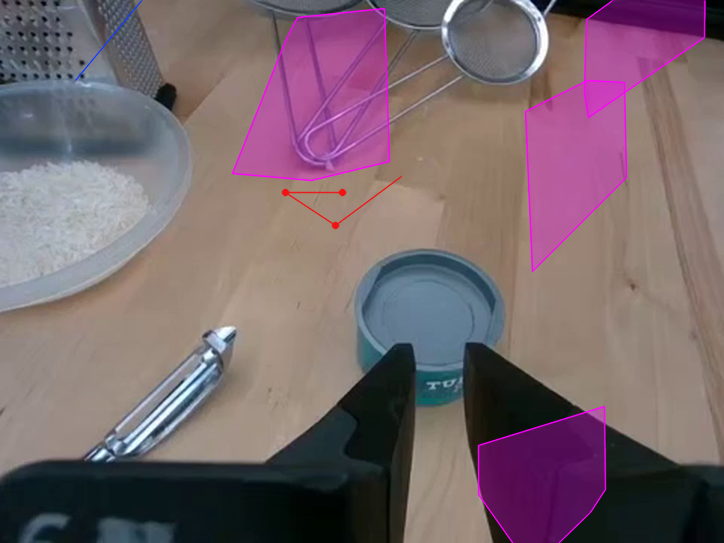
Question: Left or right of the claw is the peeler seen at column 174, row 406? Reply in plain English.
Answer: Hmm, left.

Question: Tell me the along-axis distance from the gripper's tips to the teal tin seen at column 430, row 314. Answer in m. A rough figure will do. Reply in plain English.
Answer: Around 0.10 m to go.

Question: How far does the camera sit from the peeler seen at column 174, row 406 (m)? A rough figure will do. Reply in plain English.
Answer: The depth is 0.20 m.

